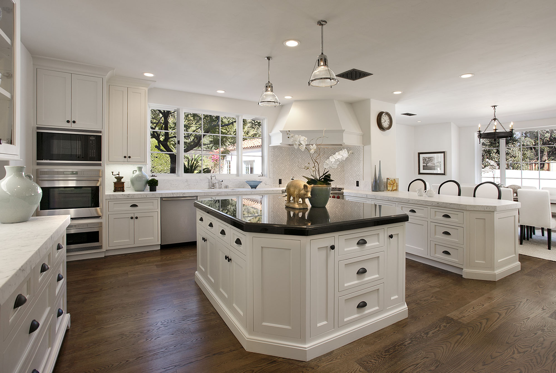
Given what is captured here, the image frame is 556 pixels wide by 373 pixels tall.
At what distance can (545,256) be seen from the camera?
13.4 ft

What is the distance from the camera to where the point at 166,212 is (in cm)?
453

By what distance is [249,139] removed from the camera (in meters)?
5.95

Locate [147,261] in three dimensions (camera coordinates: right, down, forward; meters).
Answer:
(-1.74, 1.00, 3.90)

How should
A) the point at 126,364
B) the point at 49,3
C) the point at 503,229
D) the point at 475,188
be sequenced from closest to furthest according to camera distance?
1. the point at 126,364
2. the point at 49,3
3. the point at 503,229
4. the point at 475,188

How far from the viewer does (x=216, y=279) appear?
2521 millimetres

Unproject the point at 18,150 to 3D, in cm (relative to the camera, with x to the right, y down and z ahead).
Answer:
(-168, -23, 190)

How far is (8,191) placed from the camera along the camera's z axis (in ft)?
5.65

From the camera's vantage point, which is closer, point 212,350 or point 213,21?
point 212,350

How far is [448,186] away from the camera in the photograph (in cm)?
507

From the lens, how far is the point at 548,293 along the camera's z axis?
288cm

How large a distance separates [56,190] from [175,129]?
210 centimetres

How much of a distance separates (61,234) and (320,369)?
73.1 inches

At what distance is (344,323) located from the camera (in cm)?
199

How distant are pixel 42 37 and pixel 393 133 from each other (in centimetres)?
552

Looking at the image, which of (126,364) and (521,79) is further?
(521,79)

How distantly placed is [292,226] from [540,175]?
8.16m

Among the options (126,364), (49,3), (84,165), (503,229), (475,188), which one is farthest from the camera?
(475,188)

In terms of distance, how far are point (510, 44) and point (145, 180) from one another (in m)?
4.95

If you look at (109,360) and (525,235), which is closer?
(109,360)

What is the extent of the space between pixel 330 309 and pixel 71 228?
3.62 metres

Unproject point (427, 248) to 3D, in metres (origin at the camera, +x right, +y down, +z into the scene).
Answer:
(1.92, 0.80, 3.77)

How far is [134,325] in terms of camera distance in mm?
2236
